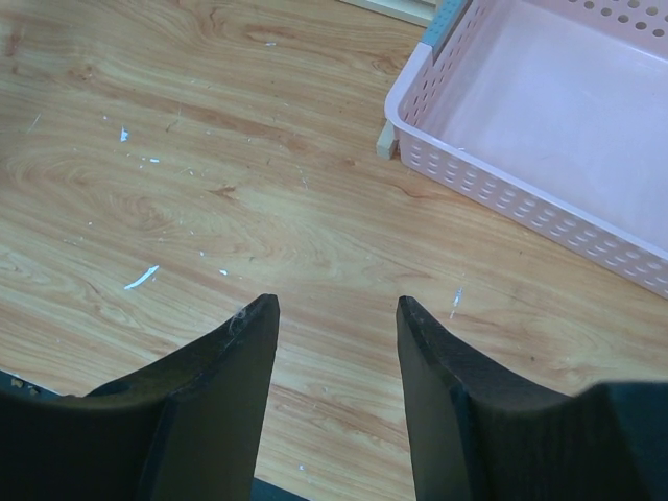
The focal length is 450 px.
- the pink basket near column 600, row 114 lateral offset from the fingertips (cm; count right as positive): 21
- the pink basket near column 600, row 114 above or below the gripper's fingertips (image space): above
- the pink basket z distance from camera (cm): 37
